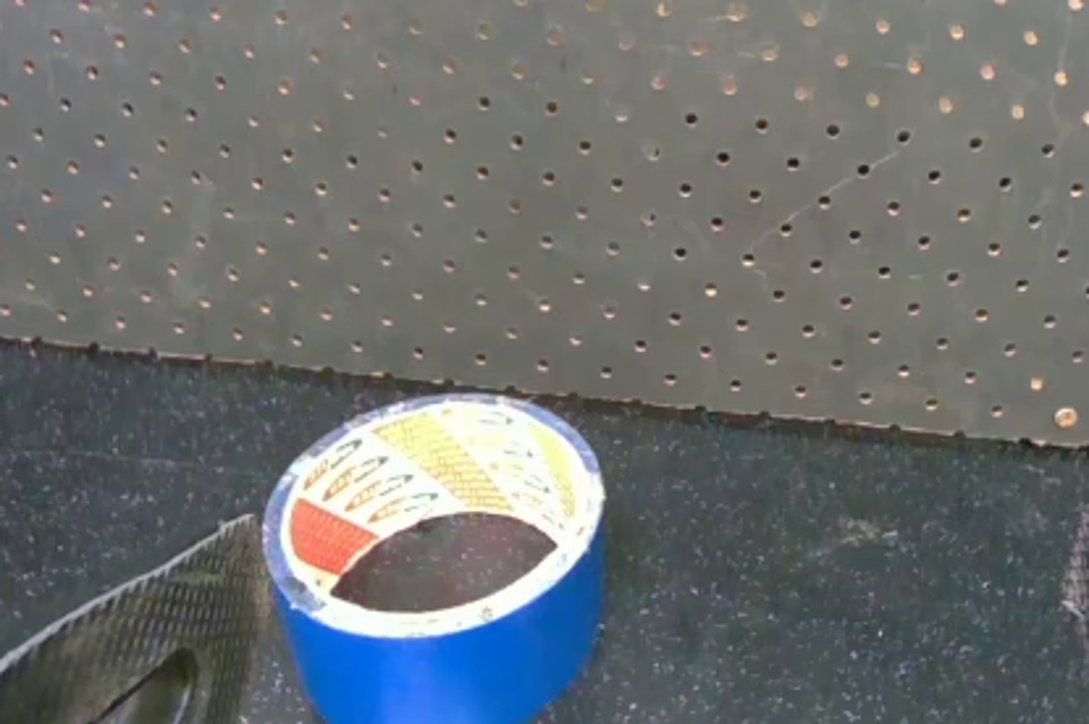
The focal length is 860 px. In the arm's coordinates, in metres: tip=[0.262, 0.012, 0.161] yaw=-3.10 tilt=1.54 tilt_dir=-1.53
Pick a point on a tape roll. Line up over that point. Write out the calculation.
Tape roll: at (431, 528)
Where the gripper would land: below the picture
Offset right in the picture ~ -0.075 m
Offset up in the picture ~ 0.135 m
Picture right, in the arm's axes = (cos(yaw), sin(yaw)) = (cos(-3.10), sin(-3.10)) = (-0.999, -0.042)
Picture up, in the arm's axes = (-sin(yaw), cos(yaw)) = (0.042, -0.999)
Move = offset right * picture right + offset up * picture up = -0.075 * (-0.999, -0.042) + 0.135 * (0.042, -0.999) = (0.081, -0.132) m
Goal = tip + move = (0.262, 0.012) + (0.081, -0.132) = (0.343, -0.120) m
Distance to move = sqrt(0.081**2 + (-0.132)**2) = 0.155 m
Lined up already (within 0.02 m)? 0.155 >= 0.02, so no
